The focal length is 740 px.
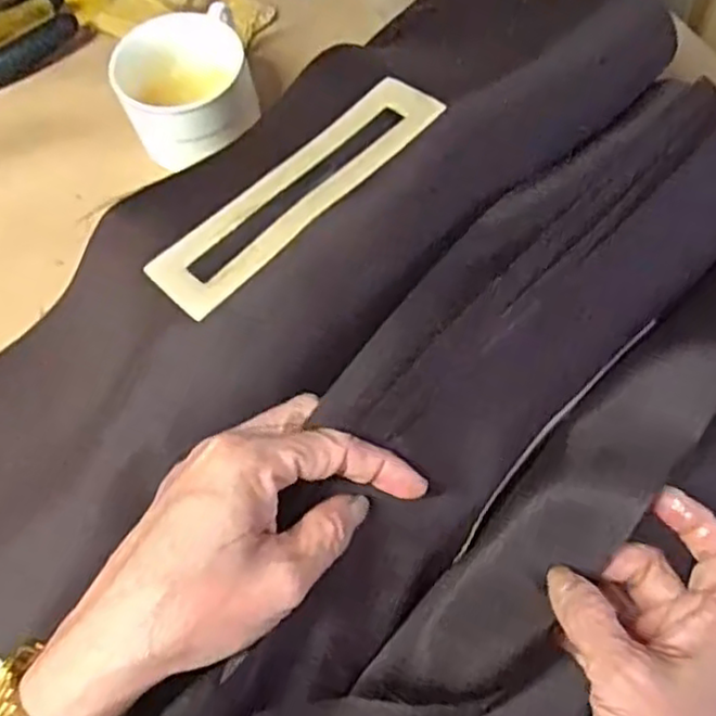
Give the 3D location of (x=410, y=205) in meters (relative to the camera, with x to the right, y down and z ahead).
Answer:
(0.026, -0.074, 0.363)

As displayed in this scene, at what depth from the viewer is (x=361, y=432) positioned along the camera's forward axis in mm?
312

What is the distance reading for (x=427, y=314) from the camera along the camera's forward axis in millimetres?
337

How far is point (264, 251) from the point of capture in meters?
0.342

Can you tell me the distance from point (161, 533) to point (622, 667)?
0.178 metres

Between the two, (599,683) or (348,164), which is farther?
(348,164)

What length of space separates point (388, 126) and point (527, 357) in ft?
0.442

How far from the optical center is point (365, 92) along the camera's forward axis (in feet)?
1.263

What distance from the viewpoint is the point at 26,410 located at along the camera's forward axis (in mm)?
353

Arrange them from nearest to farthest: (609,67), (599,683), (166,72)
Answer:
(599,683), (609,67), (166,72)

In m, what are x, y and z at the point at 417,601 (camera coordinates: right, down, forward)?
(0.028, 0.113, 0.340)

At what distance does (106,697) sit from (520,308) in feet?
0.752

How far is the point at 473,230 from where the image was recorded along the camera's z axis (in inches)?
14.11

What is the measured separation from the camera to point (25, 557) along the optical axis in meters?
0.322

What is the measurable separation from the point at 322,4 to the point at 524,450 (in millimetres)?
425

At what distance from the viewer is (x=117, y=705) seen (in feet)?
0.841

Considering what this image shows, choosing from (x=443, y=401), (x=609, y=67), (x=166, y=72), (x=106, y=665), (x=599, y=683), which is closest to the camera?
(x=106, y=665)

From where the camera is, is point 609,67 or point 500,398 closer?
point 500,398

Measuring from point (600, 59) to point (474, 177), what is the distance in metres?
0.108

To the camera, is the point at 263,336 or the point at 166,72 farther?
the point at 166,72

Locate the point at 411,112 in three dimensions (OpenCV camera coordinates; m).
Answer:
(0.027, -0.123, 0.372)

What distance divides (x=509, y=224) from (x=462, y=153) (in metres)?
0.043

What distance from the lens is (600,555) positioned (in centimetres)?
32.3
